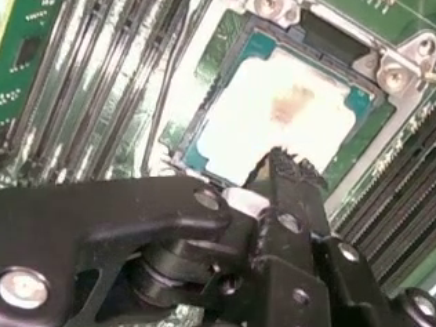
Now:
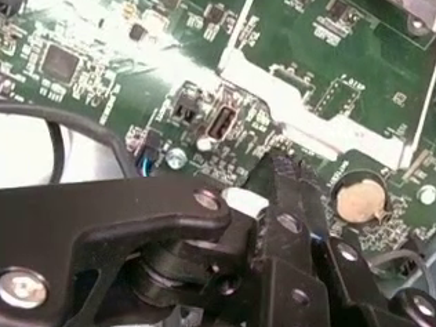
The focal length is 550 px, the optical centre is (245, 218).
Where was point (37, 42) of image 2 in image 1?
out of view
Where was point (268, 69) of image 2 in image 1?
hidden
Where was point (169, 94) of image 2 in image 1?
hidden
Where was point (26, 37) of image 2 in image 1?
out of view
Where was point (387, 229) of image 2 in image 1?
out of view
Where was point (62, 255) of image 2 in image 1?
on the gripper
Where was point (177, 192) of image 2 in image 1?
on the gripper
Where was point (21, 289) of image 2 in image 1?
on the gripper
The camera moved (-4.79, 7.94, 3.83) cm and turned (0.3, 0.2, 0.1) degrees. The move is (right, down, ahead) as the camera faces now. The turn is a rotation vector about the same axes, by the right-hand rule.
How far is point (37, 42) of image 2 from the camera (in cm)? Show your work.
Same point in image 1: out of view, so can't triangulate
Estimated depth ≈ 18.7 cm
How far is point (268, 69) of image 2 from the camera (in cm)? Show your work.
Same point in image 1: hidden, so can't triangulate
Estimated depth ≈ 19.2 cm
